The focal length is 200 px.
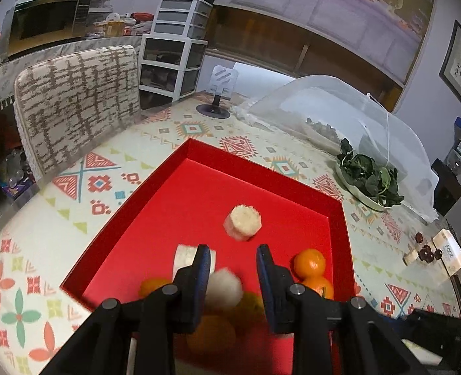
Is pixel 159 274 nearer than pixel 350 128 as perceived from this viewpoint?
Yes

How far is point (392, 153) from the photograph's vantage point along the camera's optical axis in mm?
472

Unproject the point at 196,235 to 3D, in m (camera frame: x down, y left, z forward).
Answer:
(0.047, 0.034, 0.195)

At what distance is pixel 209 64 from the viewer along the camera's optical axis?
52.77 inches

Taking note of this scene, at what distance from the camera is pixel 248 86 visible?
0.84 m

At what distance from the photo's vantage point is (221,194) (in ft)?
0.82

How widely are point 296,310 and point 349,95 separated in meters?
0.60

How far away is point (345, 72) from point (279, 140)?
1266 mm

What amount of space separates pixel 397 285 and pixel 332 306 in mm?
287

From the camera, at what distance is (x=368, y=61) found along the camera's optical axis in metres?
0.95

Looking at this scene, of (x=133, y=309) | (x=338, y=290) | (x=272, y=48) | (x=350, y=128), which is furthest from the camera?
(x=272, y=48)

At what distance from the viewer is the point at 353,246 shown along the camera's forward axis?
25.1 centimetres

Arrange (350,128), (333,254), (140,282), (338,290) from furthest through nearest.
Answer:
(350,128), (333,254), (338,290), (140,282)

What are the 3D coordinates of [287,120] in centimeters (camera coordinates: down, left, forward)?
(-16.7, -13.7, 46.6)

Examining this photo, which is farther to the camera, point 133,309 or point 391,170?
point 391,170

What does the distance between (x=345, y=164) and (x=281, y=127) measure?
176 mm

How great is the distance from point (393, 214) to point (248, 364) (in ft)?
1.52

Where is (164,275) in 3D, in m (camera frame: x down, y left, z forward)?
(0.074, 0.056, 0.155)

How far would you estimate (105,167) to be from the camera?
0.758ft

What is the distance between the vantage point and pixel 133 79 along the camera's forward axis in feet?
1.66

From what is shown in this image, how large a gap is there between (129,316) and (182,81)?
139.7 cm

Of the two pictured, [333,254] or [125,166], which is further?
[125,166]

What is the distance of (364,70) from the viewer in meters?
1.08
